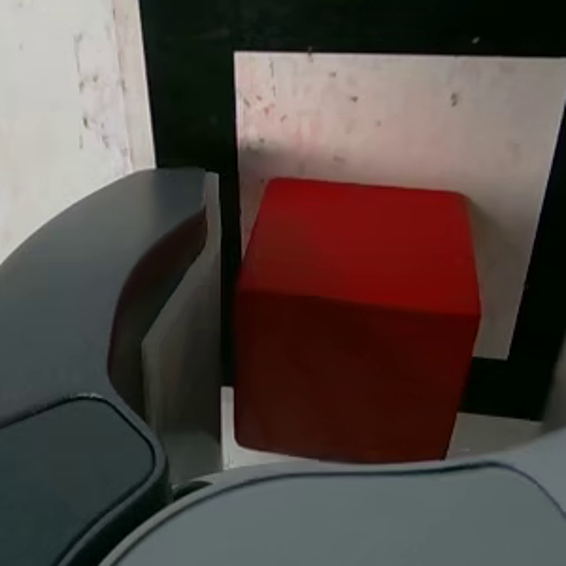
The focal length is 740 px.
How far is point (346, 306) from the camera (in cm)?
11.9
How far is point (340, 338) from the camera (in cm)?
12.1
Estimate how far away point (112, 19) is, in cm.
14.4
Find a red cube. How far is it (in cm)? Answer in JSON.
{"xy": [359, 317], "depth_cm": 11.9}
